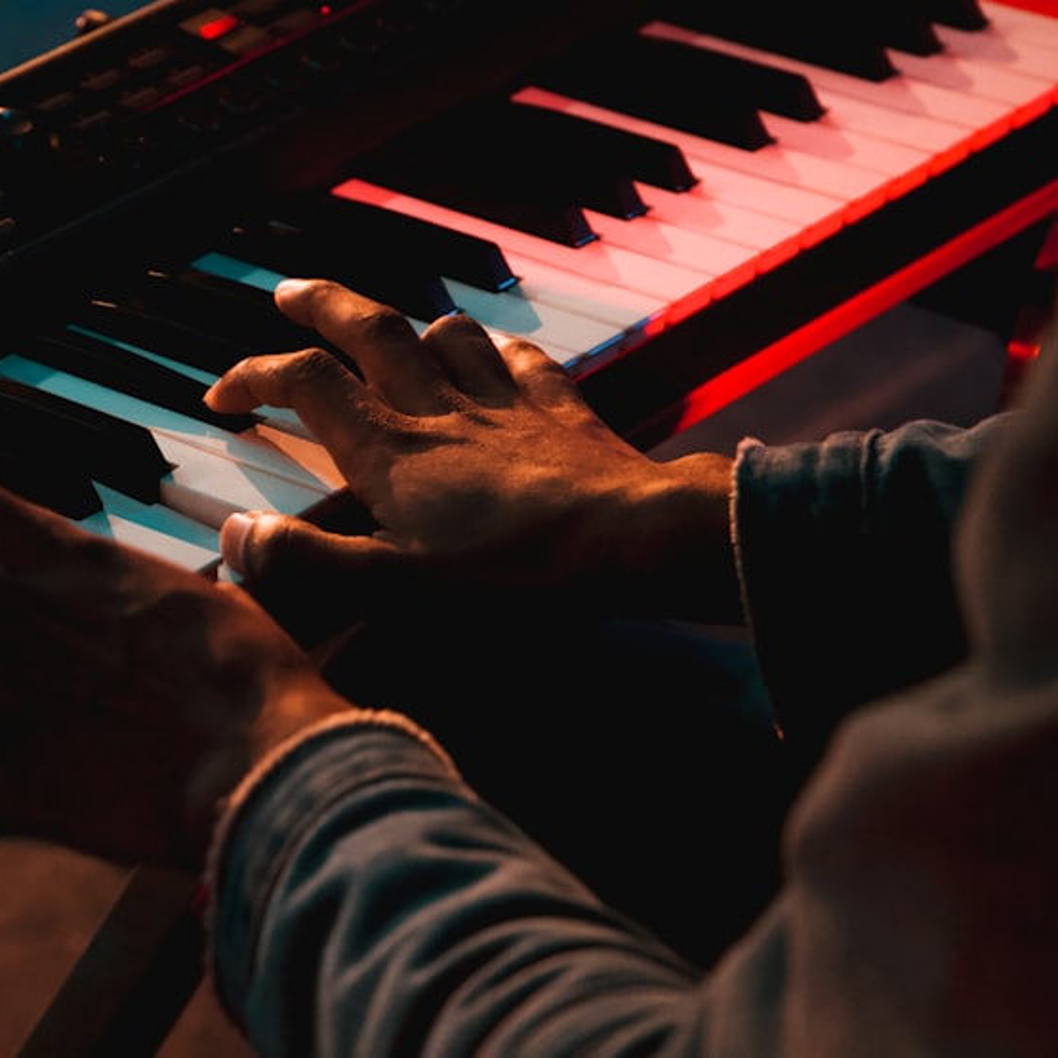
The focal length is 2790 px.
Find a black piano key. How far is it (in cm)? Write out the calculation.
Position in the image: (374, 252)
Opposite edges: (239, 227), (513, 279)
Apparent size = √((513 − 239)² + (279 − 227)²) = 279 px
Actual size ≈ 9.0 cm
Distance from the camera = focal length × actual size / apparent size = 2790 × 9.0 / 279 = 90.0 cm
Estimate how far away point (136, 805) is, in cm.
66.6
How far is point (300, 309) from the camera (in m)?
0.843
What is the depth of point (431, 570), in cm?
77.3
